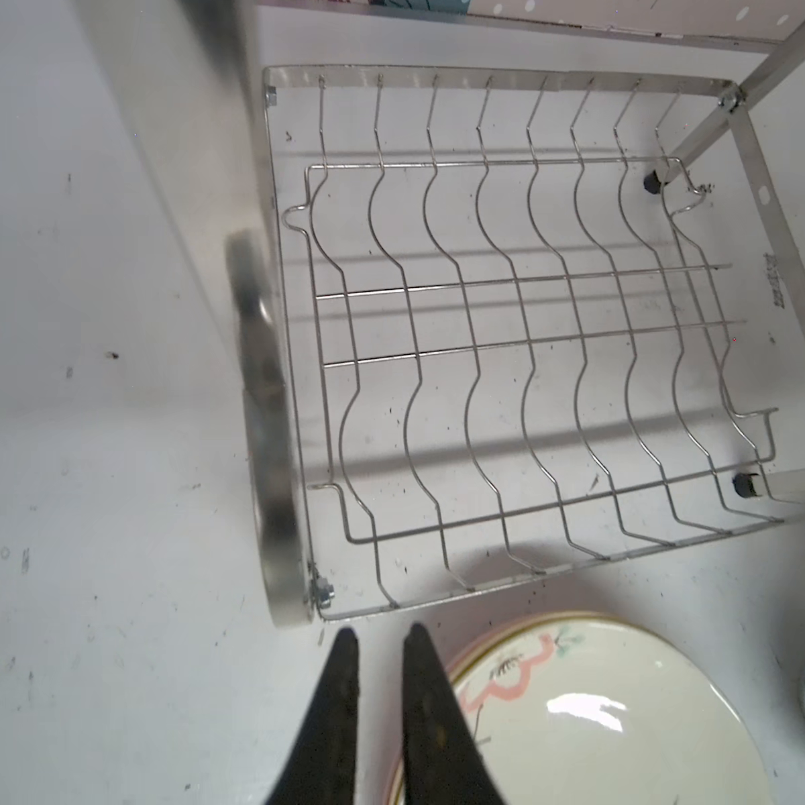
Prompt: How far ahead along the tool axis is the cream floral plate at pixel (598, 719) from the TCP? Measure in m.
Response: 0.076 m

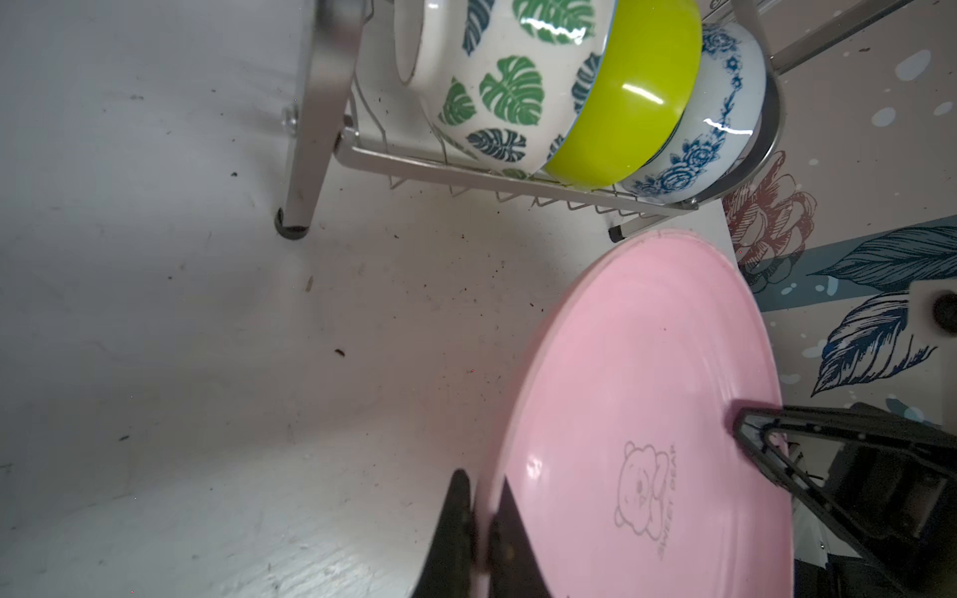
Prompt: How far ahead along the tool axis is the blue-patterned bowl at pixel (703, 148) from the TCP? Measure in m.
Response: 0.172 m

